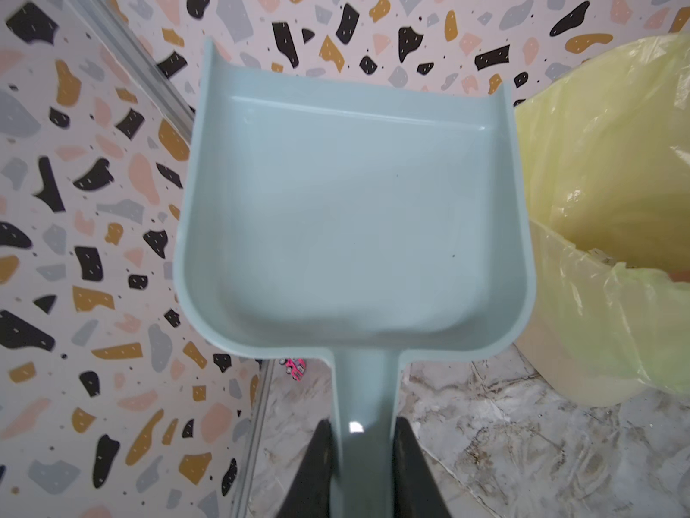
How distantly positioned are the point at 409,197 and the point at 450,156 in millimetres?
27

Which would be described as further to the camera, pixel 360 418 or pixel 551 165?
pixel 551 165

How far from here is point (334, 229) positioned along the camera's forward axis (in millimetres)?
122

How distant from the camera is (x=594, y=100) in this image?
0.28 m

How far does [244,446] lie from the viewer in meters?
0.53

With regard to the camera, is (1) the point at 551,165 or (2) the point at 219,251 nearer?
(2) the point at 219,251

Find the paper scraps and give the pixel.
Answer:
(685, 274)

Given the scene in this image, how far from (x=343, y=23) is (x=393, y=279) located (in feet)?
1.57

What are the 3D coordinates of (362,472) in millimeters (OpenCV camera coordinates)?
(4, 49, 69)

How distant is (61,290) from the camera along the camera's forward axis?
0.36 metres

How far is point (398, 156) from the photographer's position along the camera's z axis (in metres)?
0.13

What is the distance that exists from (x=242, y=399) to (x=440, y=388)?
37.1 centimetres

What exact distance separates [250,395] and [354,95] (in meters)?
0.58

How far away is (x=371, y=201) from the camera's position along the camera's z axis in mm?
125

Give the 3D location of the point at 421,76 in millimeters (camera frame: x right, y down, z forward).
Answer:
(130, -287, 499)

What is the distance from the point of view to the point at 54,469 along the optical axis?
0.31 meters

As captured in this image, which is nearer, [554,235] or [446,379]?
[554,235]

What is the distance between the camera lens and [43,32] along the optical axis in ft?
1.32
